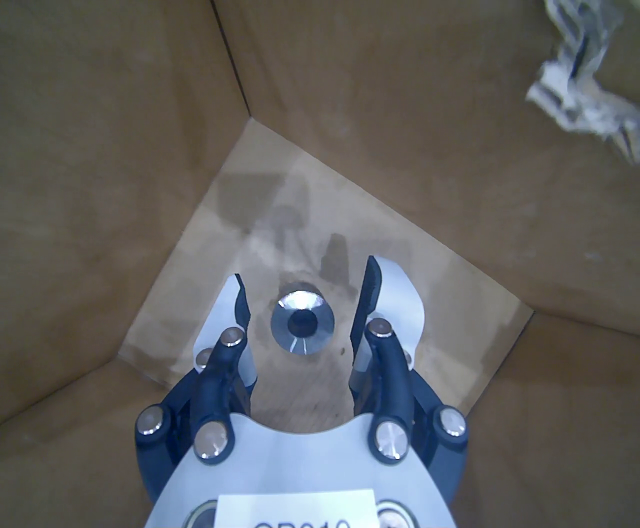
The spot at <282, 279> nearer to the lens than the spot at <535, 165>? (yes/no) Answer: No
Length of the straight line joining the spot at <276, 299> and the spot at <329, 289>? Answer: Close to 4.2 cm.
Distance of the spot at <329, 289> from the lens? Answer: Somewhere near 19.4 cm.
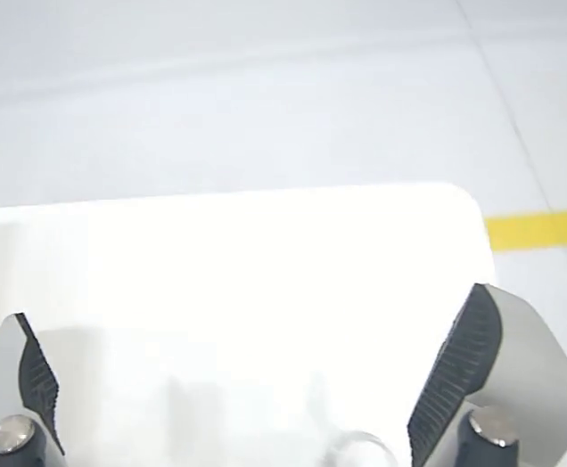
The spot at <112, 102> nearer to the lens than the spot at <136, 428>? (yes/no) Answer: No
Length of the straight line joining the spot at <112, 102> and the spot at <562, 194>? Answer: Close to 133.2 cm.
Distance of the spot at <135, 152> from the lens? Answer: Somewhere near 126.4 cm.
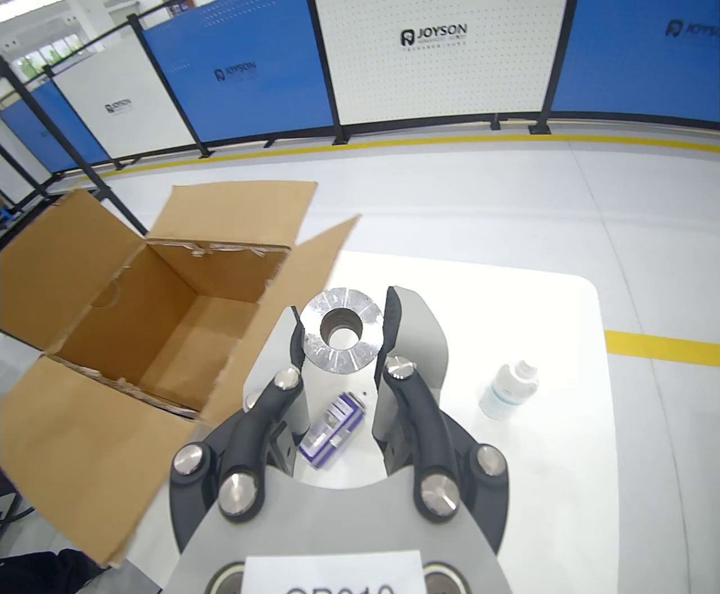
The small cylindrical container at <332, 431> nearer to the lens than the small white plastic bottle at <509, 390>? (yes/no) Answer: No
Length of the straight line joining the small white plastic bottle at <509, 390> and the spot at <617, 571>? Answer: Close to 20.7 cm.
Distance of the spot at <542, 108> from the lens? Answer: Somewhere near 179.3 cm.
